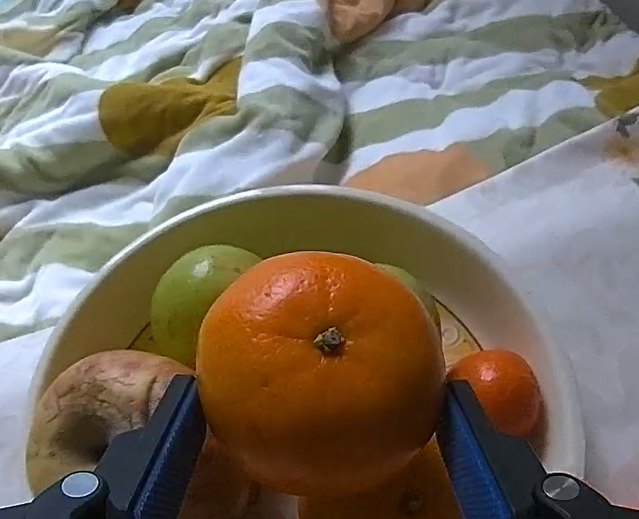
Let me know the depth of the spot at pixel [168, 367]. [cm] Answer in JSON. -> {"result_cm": 14.0}
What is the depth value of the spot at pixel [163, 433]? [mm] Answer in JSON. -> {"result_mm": 90}
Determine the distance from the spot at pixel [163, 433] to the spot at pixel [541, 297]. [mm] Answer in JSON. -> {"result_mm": 180}
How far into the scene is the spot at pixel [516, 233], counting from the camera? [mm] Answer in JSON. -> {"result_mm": 238}
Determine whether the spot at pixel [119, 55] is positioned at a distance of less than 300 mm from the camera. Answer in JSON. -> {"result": false}
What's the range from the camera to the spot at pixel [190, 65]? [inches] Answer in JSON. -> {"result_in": 25.6}
